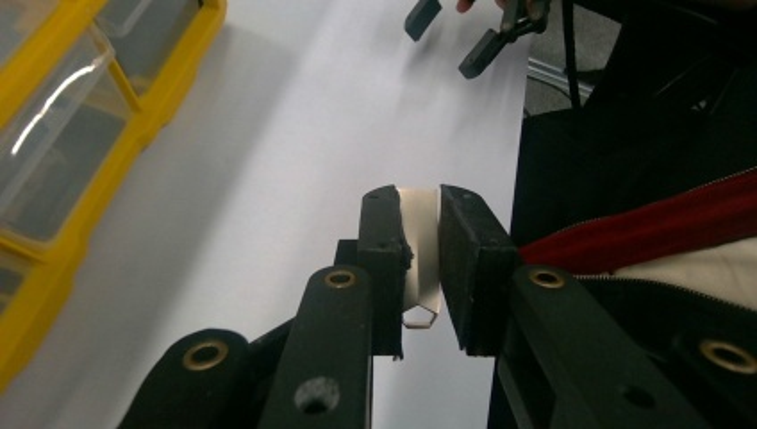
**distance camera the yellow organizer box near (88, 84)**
about 22.4 cm

